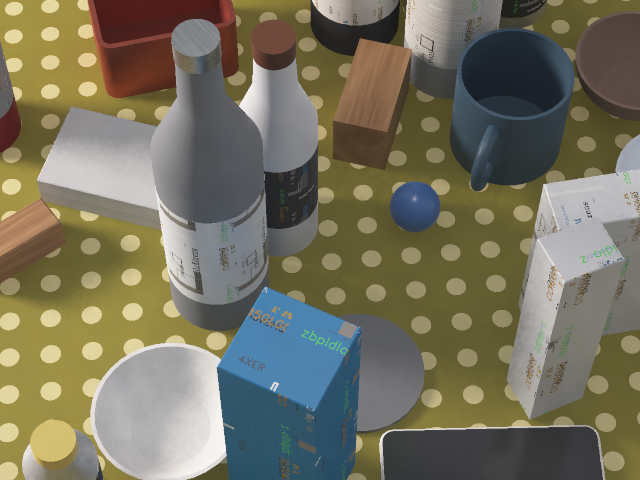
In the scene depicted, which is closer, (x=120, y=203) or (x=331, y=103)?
(x=120, y=203)

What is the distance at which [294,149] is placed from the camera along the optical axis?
3.735ft

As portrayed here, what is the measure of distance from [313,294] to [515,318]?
0.156 m

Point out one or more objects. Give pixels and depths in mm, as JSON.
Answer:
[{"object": "bin", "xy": [153, 53], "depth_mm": 1299}, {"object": "box", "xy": [290, 393], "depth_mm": 964}]

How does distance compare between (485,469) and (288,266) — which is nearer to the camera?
(485,469)

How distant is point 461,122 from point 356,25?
0.136 metres

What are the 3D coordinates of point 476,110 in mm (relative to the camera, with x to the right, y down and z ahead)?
(120, -99, 1227)

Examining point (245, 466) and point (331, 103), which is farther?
point (331, 103)

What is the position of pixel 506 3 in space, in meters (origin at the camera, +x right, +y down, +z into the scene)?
(0.157, -0.199, 1.349)

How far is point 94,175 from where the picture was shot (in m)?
1.258

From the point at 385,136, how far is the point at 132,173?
0.201 metres

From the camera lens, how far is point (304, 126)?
1.134 m

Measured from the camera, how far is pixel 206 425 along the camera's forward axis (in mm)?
1171

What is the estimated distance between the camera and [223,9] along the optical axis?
1.343 m

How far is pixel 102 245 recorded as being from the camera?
125.9 cm

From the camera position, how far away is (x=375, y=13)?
1.320 metres

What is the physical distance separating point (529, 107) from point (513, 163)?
3.25 inches

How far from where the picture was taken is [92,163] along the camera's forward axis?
1264mm
